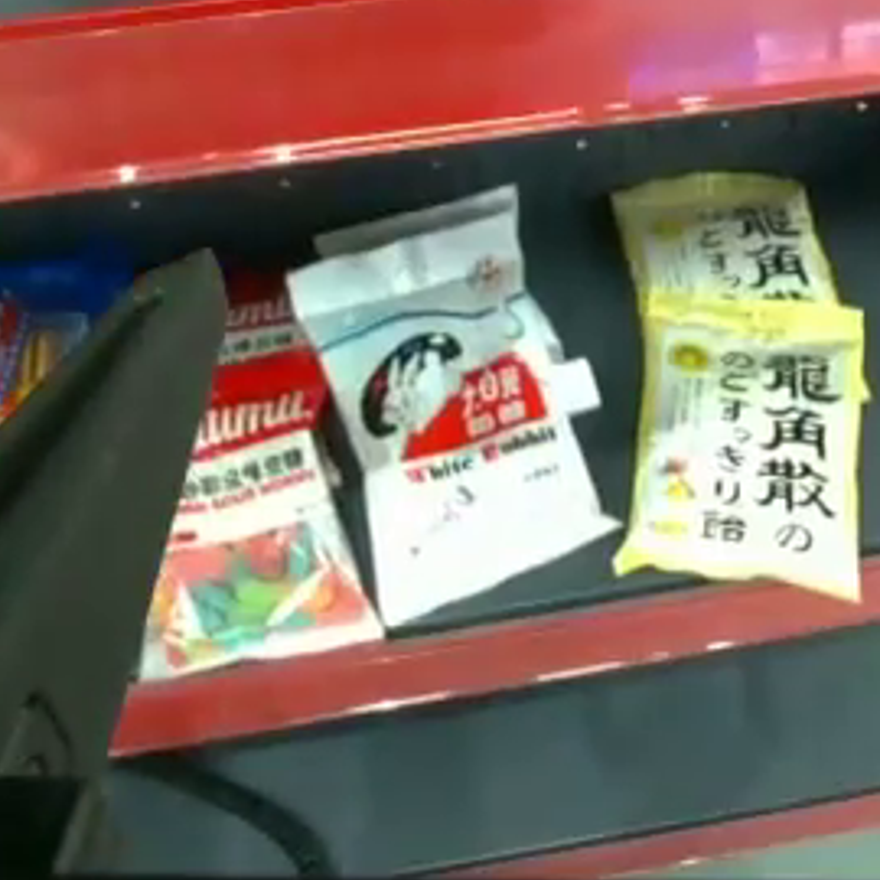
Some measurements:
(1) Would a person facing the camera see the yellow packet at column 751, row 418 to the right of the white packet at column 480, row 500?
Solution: No.
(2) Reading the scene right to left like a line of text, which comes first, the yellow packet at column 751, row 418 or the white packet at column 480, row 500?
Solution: The yellow packet.
